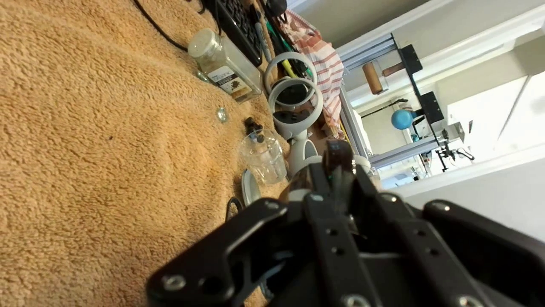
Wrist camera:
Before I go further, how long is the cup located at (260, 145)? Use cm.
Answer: approx. 7.4 cm
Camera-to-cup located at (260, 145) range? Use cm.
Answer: approx. 40.5 cm
